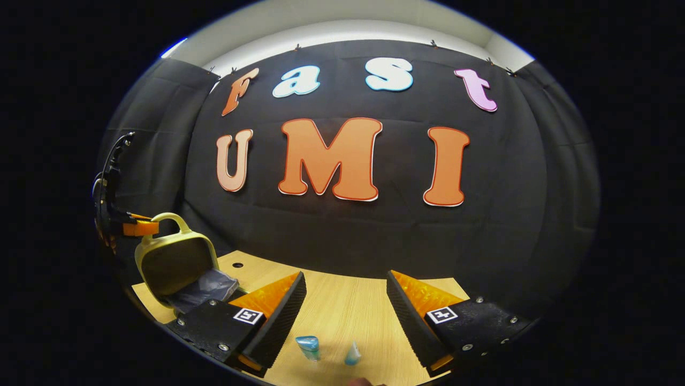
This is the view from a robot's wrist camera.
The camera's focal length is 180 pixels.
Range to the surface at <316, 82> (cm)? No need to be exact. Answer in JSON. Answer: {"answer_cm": 52}
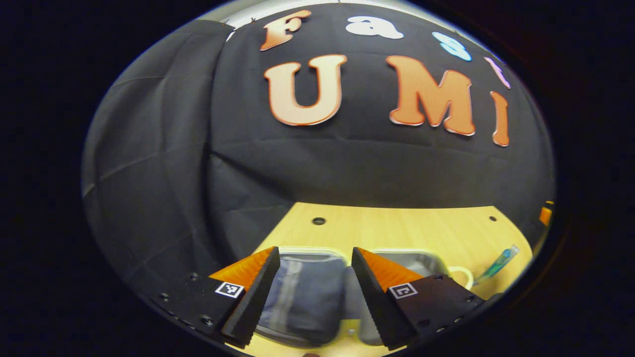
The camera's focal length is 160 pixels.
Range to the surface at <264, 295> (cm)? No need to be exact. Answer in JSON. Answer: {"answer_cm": 7}
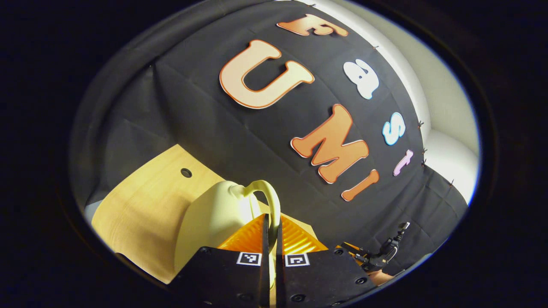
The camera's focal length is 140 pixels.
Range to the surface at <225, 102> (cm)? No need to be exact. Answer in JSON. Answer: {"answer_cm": 47}
